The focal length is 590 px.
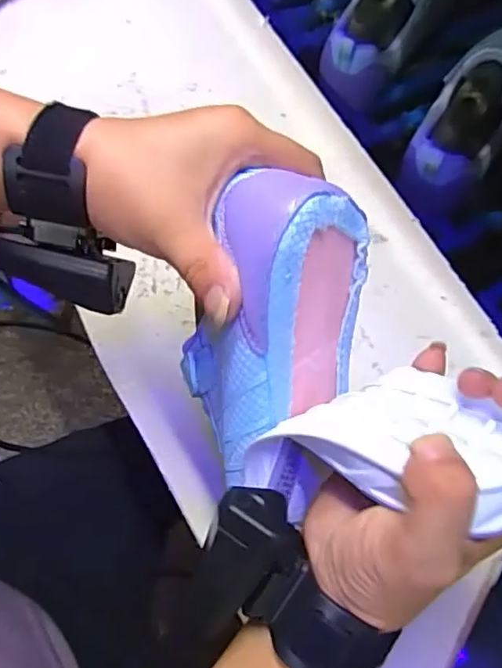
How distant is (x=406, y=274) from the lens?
46.8 cm

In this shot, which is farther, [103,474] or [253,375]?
[103,474]

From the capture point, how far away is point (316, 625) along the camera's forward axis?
22.7 centimetres

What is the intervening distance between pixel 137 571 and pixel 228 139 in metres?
0.453

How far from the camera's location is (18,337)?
1.365m

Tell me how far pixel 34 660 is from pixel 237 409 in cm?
25.3

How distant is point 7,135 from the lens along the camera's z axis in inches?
11.37

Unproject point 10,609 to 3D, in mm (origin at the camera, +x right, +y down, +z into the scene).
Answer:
(-166, 195, 408)

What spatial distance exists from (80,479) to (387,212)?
0.407 m

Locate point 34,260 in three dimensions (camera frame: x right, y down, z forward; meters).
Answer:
(-0.112, -0.035, 0.334)

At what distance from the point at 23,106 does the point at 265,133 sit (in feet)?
0.365

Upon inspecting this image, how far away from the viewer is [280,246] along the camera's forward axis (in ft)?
0.841

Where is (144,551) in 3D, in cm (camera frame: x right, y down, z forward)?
(-10.7, 22.7, 59.5)

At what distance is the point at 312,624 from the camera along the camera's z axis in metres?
0.228

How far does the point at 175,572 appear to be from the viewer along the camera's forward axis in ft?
1.915

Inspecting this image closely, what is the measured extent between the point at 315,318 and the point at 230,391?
0.054m

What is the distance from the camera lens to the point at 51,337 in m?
1.368

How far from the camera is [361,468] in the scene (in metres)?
0.235

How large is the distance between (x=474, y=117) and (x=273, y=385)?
35.5 cm
